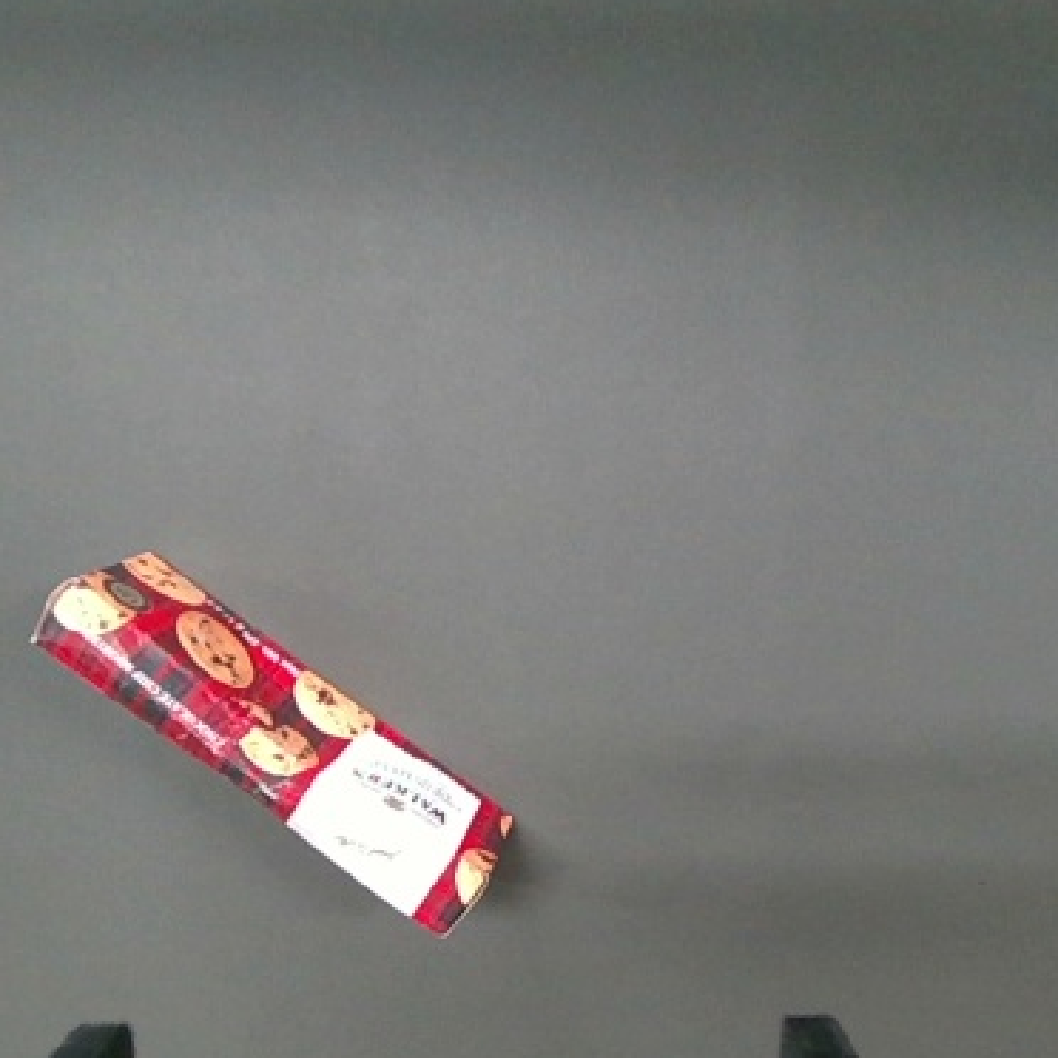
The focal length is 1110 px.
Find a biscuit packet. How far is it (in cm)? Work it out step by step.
Position in the image: (129, 627)
Edges: (72, 580), (484, 884)
Span in pixels = √((484 - 72)² + (884 - 580)²) = 512 px
True span ≈ 23.4 cm
Distance = focal length × true span / span in pixels = 1110 × 23.4 / 512 = 50.7 cm
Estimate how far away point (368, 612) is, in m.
0.546
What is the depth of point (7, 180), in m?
0.514
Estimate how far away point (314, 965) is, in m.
0.578
